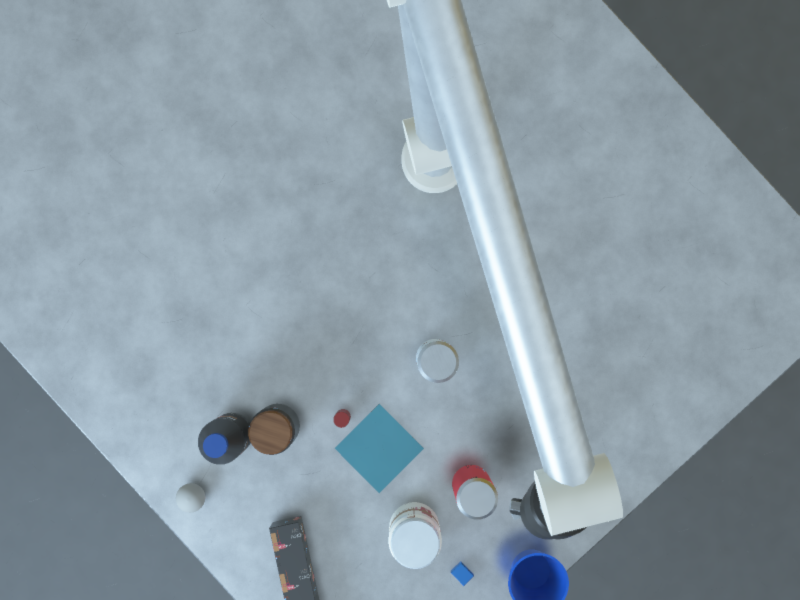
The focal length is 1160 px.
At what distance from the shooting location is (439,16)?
41.56 inches

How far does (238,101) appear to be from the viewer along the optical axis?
1607 mm

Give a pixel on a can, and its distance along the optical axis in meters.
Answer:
(437,360), 1.469 meters

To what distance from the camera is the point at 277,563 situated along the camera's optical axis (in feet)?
5.10

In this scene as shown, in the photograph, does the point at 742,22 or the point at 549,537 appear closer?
the point at 549,537

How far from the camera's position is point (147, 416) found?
1.60 metres

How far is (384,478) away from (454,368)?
224 millimetres

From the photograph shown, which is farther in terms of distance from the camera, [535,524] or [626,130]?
[626,130]

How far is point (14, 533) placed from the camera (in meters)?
2.25

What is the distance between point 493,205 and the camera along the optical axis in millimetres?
1099

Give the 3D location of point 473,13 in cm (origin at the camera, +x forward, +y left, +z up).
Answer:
(160.8, -10.2, 39.7)

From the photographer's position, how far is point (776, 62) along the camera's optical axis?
225.9 centimetres

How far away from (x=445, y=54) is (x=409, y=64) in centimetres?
15.5

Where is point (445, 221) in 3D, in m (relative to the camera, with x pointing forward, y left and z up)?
(1.605, -0.063, 0.109)

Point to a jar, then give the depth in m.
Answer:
(273,429), 1.503 m

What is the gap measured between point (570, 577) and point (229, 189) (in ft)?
3.61

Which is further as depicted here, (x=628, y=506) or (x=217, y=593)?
(x=217, y=593)

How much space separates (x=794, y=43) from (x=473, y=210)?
140.8cm

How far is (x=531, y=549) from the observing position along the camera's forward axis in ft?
5.25
